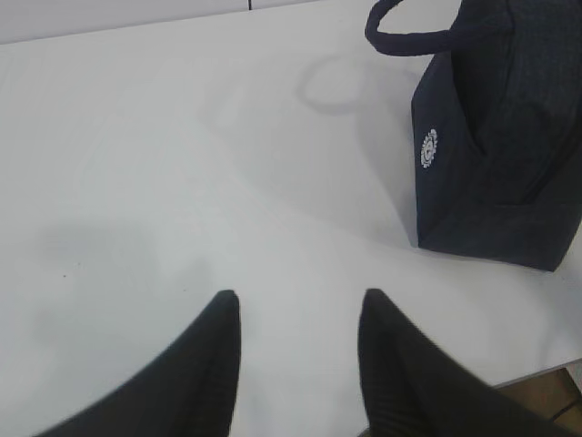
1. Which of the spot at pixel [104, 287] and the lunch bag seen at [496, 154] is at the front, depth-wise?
The lunch bag seen at [496, 154] is closer.
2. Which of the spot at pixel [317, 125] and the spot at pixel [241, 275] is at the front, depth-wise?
The spot at pixel [241, 275] is closer.
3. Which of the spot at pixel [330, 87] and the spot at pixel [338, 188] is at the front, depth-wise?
The spot at pixel [338, 188] is closer.
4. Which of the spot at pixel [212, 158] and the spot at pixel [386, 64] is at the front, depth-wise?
The spot at pixel [212, 158] is closer.
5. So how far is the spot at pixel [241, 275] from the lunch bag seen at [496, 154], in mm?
Roughly 204 millimeters.
